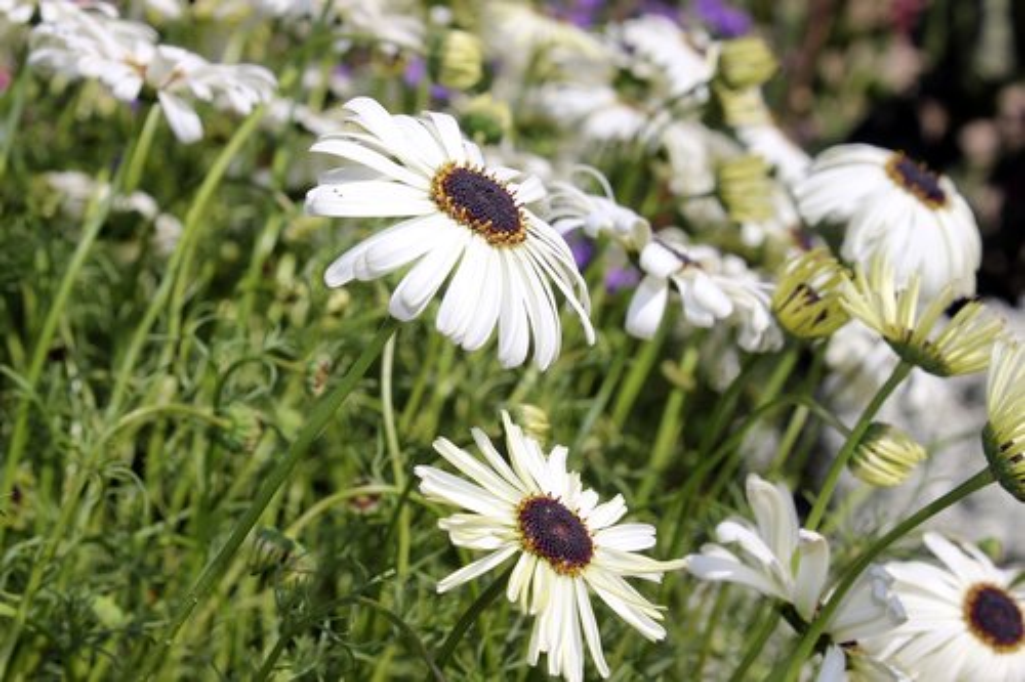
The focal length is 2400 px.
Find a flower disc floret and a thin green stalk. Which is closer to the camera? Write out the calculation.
Flower disc floret: pixel (478, 203), depth ≈ 43.6 cm
Thin green stalk: pixel (181, 263), depth ≈ 57.4 cm
Comparison: 43.6 < 57.4
Closer: flower disc floret
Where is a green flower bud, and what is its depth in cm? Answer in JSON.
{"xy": [886, 455], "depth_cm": 47.8}
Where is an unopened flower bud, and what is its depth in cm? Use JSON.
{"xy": [810, 295], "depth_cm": 50.8}
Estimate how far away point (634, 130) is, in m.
0.726
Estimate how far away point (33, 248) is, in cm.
59.5
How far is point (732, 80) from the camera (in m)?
0.624
